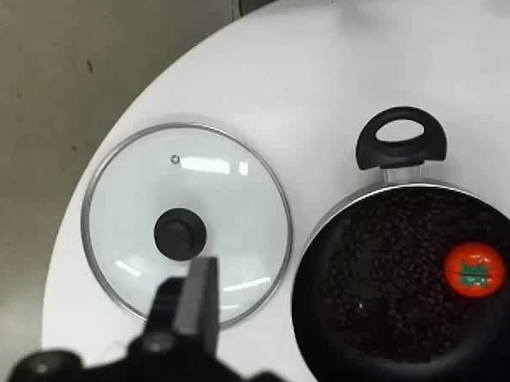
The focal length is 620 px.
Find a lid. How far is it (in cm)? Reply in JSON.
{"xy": [184, 199], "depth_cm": 73.9}
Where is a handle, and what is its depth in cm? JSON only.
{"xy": [388, 155], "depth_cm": 58.1}
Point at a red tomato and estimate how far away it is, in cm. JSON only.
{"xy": [475, 270], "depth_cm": 65.5}
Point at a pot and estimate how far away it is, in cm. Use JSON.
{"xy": [418, 348], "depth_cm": 71.1}
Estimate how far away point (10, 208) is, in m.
1.683
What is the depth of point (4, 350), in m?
1.761
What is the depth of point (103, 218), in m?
0.764
